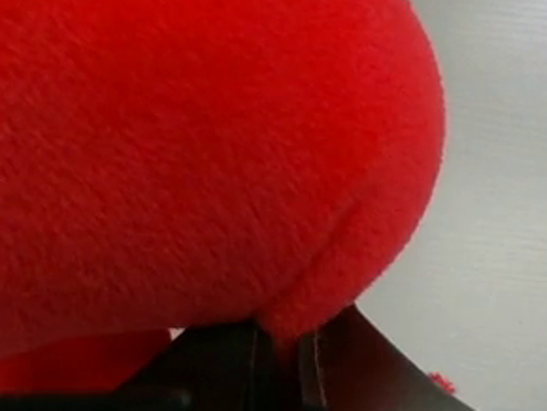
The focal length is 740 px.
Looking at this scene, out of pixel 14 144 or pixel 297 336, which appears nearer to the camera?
pixel 14 144

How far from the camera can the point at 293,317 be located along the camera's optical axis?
10.0 centimetres

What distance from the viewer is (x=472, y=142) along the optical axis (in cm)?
44.3

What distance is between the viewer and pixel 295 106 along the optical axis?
0.277 ft

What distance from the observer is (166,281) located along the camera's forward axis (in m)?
0.090

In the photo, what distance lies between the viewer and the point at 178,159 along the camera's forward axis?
8.3 cm

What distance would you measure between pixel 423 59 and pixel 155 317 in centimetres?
4.8

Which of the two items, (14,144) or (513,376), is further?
(513,376)

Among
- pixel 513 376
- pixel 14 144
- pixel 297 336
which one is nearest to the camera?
pixel 14 144

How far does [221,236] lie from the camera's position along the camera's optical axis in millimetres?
88

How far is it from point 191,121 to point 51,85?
0.015 metres

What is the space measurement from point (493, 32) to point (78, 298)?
1.318 feet

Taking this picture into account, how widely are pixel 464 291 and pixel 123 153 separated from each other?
389 millimetres

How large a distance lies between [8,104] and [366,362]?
0.164 feet

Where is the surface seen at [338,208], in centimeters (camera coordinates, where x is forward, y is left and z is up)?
(9.0, -0.8, 0.0)

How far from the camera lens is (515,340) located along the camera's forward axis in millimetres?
439

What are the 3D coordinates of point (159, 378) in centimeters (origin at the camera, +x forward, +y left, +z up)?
(8.5, 1.3, -2.0)

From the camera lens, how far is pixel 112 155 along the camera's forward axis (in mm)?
81

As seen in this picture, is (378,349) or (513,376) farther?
(513,376)

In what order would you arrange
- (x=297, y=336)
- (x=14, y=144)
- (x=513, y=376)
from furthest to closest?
1. (x=513, y=376)
2. (x=297, y=336)
3. (x=14, y=144)

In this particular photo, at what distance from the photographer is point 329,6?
8.5 centimetres

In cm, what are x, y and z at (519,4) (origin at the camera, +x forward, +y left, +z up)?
(43.8, -14.9, 12.2)
